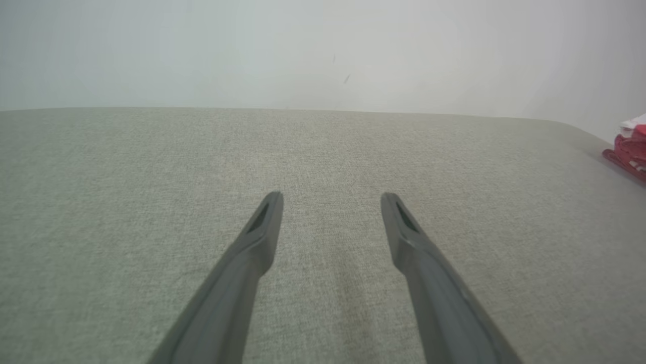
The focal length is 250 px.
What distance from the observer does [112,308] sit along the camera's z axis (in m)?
0.11

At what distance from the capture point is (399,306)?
12.6 cm

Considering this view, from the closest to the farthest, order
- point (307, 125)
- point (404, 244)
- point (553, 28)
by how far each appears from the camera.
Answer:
point (404, 244), point (307, 125), point (553, 28)

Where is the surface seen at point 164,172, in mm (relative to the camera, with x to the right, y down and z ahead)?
(-119, -14, 180)

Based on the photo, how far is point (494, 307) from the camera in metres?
0.13

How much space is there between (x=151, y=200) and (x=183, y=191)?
0.066 feet

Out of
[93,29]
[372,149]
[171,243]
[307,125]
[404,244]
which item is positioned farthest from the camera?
[93,29]

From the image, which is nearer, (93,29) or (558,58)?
(93,29)

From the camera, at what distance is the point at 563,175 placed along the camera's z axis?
0.26 m

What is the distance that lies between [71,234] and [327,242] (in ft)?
0.48

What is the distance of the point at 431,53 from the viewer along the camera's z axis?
51.0 cm

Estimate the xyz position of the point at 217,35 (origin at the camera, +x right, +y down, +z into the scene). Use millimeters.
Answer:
(-179, -265, 406)

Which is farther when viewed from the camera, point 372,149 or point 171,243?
point 372,149

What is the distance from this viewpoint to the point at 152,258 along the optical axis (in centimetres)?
12.8

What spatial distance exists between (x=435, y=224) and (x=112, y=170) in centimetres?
24.0

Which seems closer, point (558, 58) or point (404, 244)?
point (404, 244)

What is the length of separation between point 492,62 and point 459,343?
70.4cm

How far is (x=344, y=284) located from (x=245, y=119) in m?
0.22

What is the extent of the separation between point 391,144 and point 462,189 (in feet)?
0.28

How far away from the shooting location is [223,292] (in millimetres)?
64

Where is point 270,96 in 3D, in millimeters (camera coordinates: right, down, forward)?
(-106, -192, 489)

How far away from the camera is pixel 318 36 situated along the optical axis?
0.44 meters

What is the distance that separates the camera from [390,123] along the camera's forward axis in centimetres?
32.6
